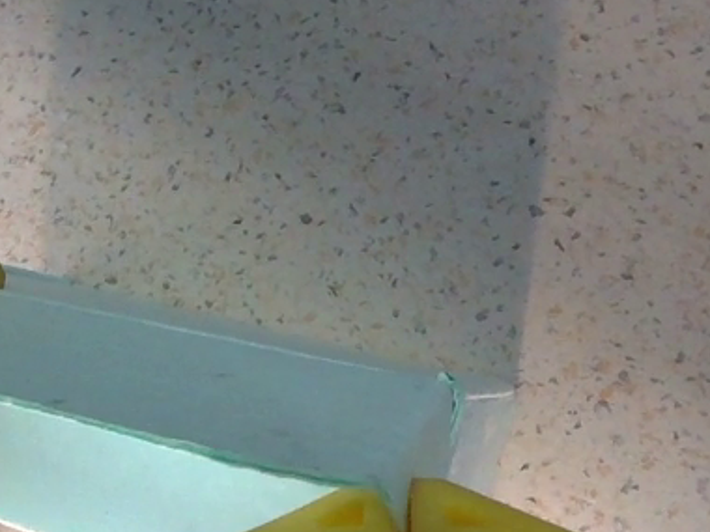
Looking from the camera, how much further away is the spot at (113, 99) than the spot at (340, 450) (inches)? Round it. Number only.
6
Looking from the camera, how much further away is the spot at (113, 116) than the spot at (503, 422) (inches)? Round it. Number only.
2
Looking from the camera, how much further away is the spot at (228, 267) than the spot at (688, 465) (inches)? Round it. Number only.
2
